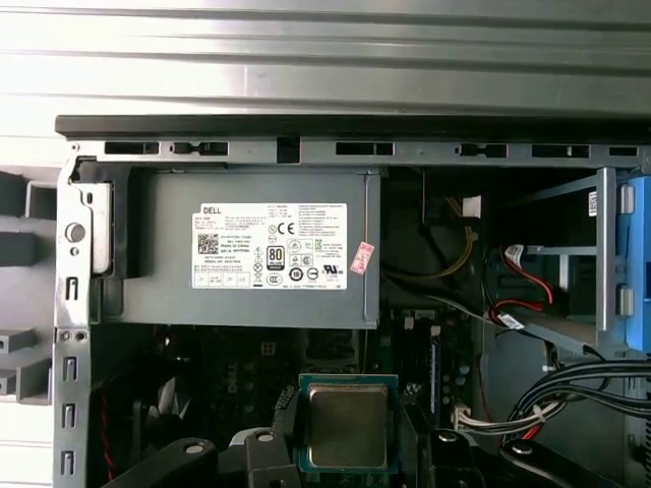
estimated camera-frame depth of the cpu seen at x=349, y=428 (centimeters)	15.2
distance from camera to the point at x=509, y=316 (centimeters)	25.8
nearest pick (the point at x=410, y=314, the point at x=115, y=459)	point at x=115, y=459
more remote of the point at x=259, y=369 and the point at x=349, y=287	point at x=259, y=369
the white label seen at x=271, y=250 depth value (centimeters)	20.1
